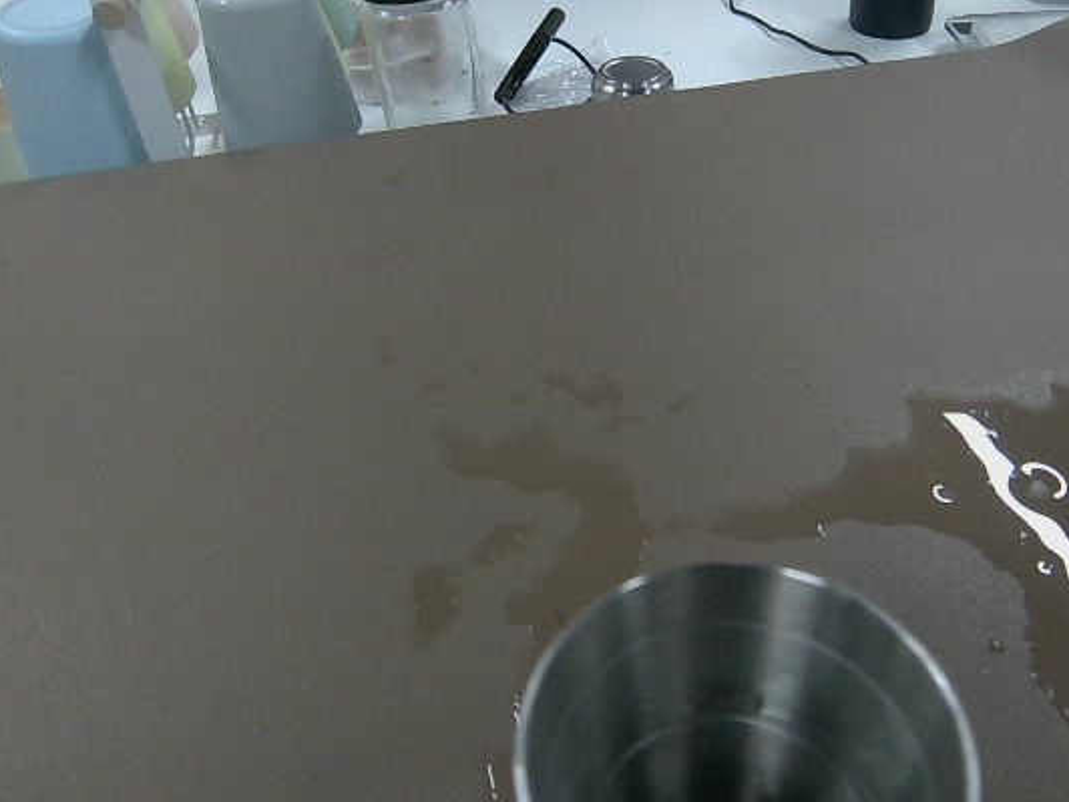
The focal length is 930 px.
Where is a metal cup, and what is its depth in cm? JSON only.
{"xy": [744, 692], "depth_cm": 20.7}
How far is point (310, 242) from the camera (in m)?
0.392
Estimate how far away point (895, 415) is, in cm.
29.8
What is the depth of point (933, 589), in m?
0.247
